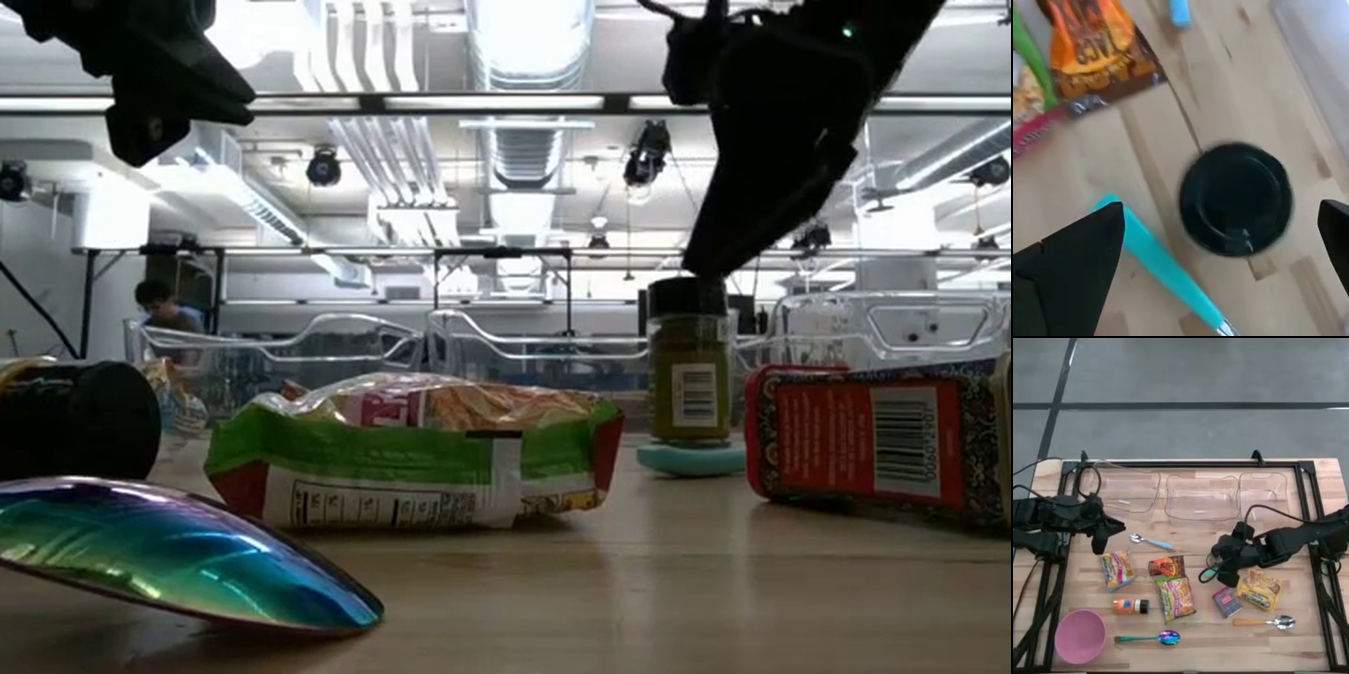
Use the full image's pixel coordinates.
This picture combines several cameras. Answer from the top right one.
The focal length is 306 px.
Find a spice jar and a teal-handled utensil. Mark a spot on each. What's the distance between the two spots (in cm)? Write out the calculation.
Spice jar: at (1236, 198), depth: about 11.6 cm
Teal-handled utensil: at (1156, 263), depth: about 19.4 cm
Gap in the image plane: about 6.5 cm
Depth gap = 19.4 - 11.6 = 7.8 cm
Total distance = sqrt(gap in the image plane^2 + depth gap^2) = sqrt(6.5^2 + 7.8^2) = 10.2 cm
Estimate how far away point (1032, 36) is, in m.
0.237
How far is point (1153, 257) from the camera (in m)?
0.195
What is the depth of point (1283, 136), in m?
0.235
